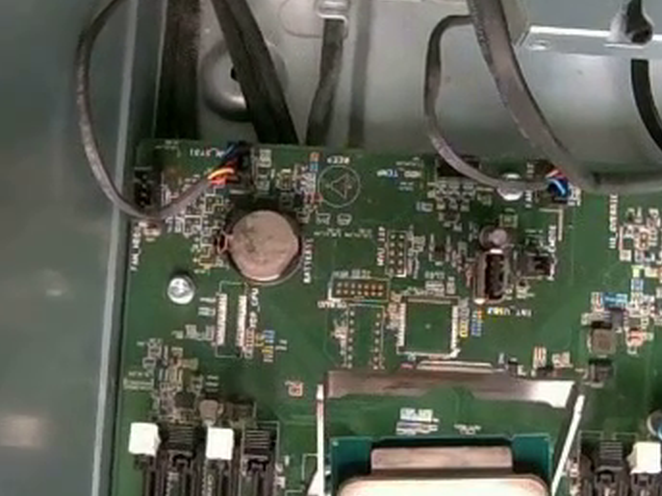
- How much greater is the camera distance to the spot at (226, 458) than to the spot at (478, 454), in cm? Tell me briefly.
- Just about 5.4 centimetres.
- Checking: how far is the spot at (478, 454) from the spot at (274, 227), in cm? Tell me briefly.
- Somewhere around 9.4 centimetres.
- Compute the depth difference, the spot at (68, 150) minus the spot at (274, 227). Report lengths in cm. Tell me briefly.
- Around -2.9 centimetres, I think.
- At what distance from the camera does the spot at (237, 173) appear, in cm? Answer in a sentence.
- I'd say 21.1 centimetres.
